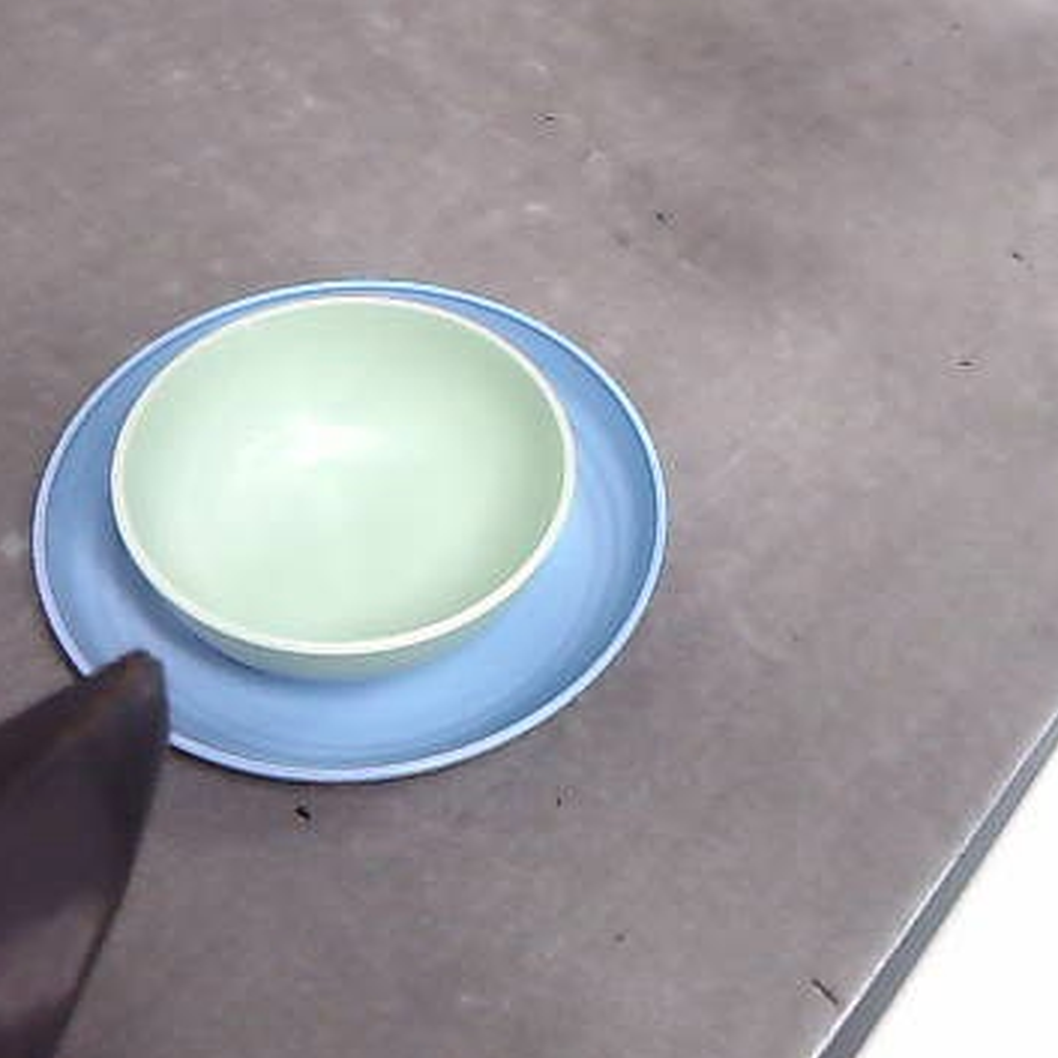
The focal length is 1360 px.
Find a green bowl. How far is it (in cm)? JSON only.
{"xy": [343, 475], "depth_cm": 48.0}
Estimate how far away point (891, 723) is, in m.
0.451
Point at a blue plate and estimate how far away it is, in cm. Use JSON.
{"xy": [418, 720], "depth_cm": 42.1}
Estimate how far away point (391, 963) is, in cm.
37.7
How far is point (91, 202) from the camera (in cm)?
56.0
